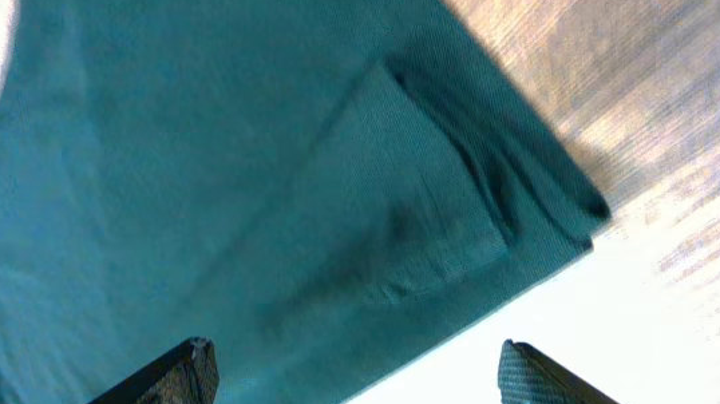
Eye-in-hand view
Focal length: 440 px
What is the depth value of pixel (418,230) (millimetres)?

167 mm

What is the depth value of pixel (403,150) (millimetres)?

161 mm

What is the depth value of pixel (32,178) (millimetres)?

298 mm

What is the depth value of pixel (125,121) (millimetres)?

234 mm

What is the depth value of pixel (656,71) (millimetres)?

119 mm

